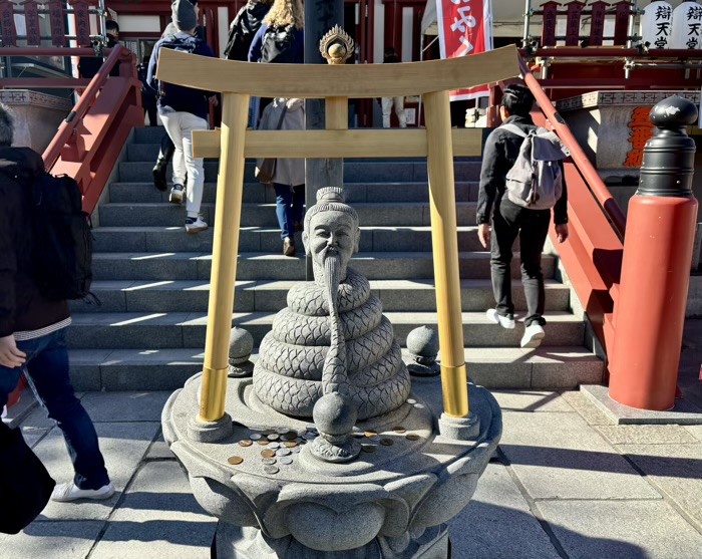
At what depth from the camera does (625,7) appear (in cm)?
775

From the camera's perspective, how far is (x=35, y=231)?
2.46m

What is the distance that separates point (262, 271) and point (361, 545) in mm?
3708

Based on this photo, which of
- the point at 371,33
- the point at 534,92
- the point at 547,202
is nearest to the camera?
the point at 547,202

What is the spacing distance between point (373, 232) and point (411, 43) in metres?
6.71

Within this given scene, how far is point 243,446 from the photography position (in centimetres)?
203

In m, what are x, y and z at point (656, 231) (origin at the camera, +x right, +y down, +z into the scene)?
(2.12, -0.33, 3.81)

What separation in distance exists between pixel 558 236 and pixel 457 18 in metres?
3.51

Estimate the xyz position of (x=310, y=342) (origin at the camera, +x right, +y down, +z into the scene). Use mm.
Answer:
(-160, 249, 2160)

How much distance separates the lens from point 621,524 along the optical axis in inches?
109

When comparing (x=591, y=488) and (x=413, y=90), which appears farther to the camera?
(x=591, y=488)

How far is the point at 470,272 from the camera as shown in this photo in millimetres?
5305

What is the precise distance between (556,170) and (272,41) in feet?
8.86

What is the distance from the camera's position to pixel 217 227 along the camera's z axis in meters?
2.02

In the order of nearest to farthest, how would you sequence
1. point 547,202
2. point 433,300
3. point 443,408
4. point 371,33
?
point 443,408
point 547,202
point 433,300
point 371,33

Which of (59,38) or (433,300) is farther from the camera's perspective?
(59,38)

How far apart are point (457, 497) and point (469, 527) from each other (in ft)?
3.19

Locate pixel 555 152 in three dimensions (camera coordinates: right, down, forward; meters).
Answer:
(1.58, -0.99, 4.26)

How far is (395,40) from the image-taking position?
35.2 feet

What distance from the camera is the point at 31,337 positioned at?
8.27ft

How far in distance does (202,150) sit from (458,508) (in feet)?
5.27

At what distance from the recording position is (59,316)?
8.66 ft
